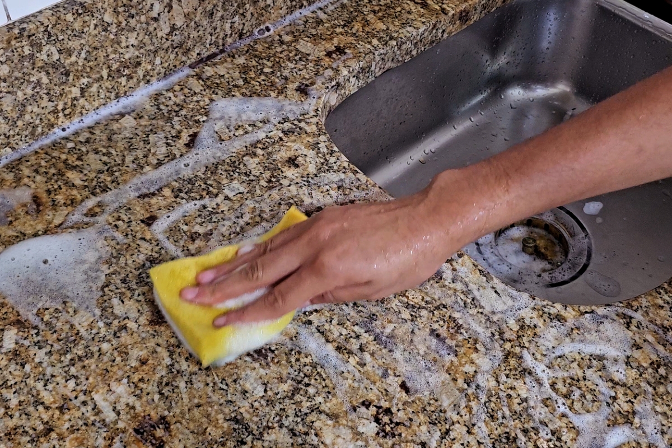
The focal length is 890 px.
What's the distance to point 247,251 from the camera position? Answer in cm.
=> ~58.5 centimeters
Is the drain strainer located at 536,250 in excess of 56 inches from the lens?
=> no
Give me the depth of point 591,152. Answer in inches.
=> ~22.8 inches
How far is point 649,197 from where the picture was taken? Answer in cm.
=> ~83.4 centimeters
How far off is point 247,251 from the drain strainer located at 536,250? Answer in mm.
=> ~329 millimeters
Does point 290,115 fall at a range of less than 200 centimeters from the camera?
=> yes
